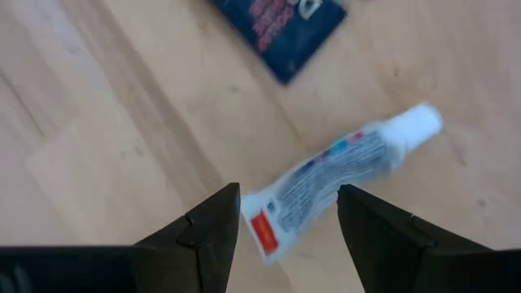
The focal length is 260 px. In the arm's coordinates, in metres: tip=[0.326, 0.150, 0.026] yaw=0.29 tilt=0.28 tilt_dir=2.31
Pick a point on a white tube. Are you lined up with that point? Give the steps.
White tube: pixel (281, 208)
Spot straight below the gripper: (288, 185)
Error right in the picture ≈ -0.003 m
Error up in the picture ≈ -0.011 m
Picture right, in the arm's axes = (cos(yaw), sin(yaw)) = (cos(0.29), sin(0.29)) = (0.958, 0.286)
Picture up, in the arm's axes = (-sin(yaw), cos(yaw)) = (-0.286, 0.958)
Move = error right * picture right + error up * picture up = -0.003 * (0.958, 0.286) + (-0.011) * (-0.286, 0.958) = (0.000, -0.011) m
Target = tip + move = (0.326, 0.150) + (0.000, -0.011) = (0.326, 0.139) m
Distance to move = sqrt(0.000^2 + (-0.011)^2) = 0.011 m
Lined up (within 0.02 m)? 0.011 < 0.02, so yes
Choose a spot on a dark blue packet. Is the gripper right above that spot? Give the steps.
Dark blue packet: pixel (286, 27)
Spot straight below the gripper: (288, 185)
Error right in the picture ≈ -0.002 m
Error up in the picture ≈ 0.074 m
Picture right, in the arm's axes = (cos(yaw), sin(yaw)) = (cos(0.29), sin(0.29)) = (0.958, 0.286)
Picture up, in the arm's axes = (-sin(yaw), cos(yaw)) = (-0.286, 0.958)
Move = error right * picture right + error up * picture up = -0.002 * (0.958, 0.286) + 0.074 * (-0.286, 0.958) = (-0.023, 0.070) m
Target = tip + move = (0.326, 0.150) + (-0.023, 0.070) = (0.303, 0.220) m
Distance to move = sqrt((-0.023)^2 + 0.070^2) = 0.074 m
Lined up (within 0.02 m)? 0.074 >= 0.02, so no
